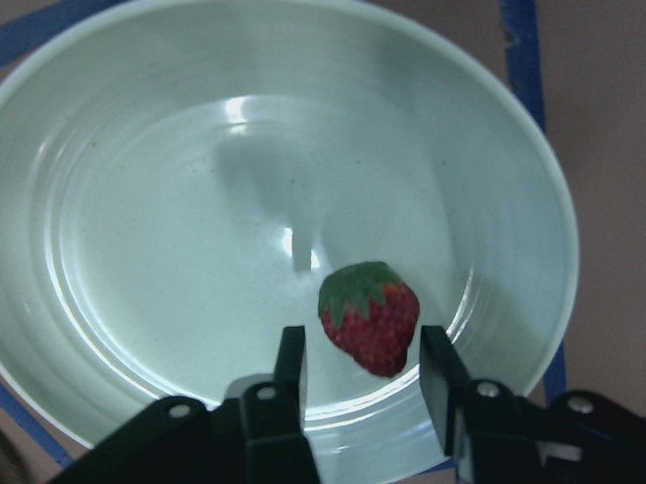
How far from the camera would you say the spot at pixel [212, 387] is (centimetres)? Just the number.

19.9

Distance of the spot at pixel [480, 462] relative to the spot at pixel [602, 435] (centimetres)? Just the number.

3.2

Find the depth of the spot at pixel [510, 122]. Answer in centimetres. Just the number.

12.8

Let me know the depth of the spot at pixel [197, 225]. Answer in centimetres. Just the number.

16.0

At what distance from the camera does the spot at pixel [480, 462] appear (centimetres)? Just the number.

8.1

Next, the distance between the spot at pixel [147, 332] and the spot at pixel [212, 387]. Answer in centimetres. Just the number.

3.7

